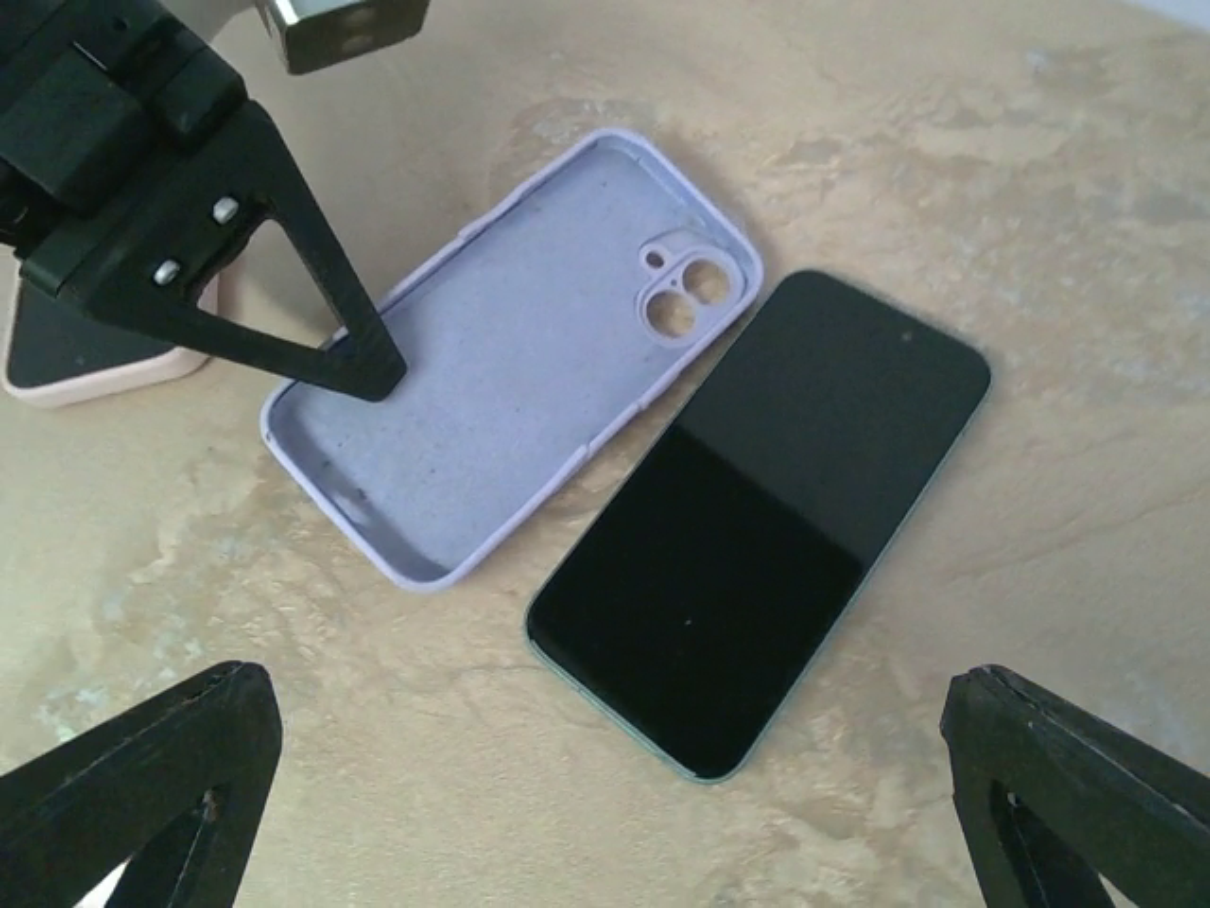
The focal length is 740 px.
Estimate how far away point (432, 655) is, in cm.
21.3
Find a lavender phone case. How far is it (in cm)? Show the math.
Pixel: (535, 350)
Edges: (333, 518), (691, 184)
Apparent span = sqrt((691 - 333)^2 + (518 - 184)^2) = 490 px
Actual span: about 15.7 cm
Distance from the camera = focal length * actual span / apparent span = 740 * 15.7 / 490 = 23.7 cm
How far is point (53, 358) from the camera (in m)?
0.259
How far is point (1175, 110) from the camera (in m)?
0.252
